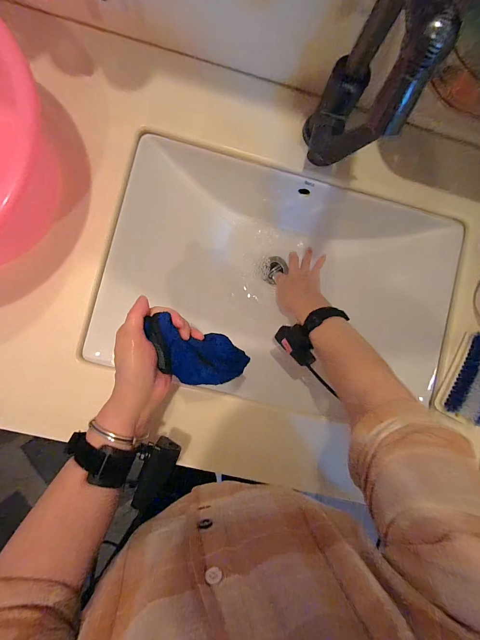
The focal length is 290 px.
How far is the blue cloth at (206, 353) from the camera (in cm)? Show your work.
Edges: (143, 322), (248, 364)
True size ≈ 14.0 cm
Size in the image = sqrt((248 - 143)^2 + (364 - 322)^2) = 113 px
Depth = focal length * true size / size in the image = 290 * 14.0 / 113 = 35.9 cm
